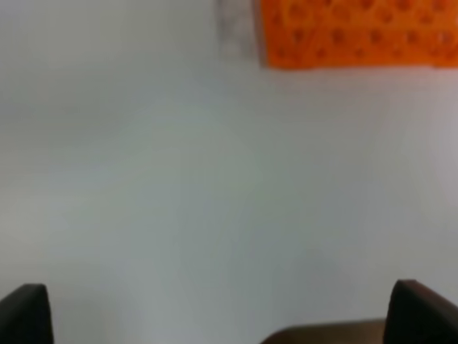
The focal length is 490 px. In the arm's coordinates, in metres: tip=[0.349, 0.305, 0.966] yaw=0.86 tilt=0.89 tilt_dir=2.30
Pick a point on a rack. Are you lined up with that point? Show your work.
Rack: pixel (356, 33)
Going straight down, the gripper lands: below the picture
Error right in the picture ~ 0.150 m
Error up in the picture ~ 0.277 m
Picture right, in the arm's axes = (cos(yaw), sin(yaw)) = (cos(0.86), sin(0.86)) = (0.652, 0.758)
Picture up, in the arm's axes = (-sin(yaw), cos(yaw)) = (-0.758, 0.652)
Move = error right * picture right + error up * picture up = 0.150 * (0.652, 0.758) + 0.277 * (-0.758, 0.652) = (-0.112, 0.294) m
Goal = tip + move = (0.349, 0.305) + (-0.112, 0.294) = (0.237, 0.599) m
Length of the move = sqrt((-0.112)**2 + 0.294**2) = 0.315 m
Lined up (within 0.02 m)? 0.315 >= 0.02, so no
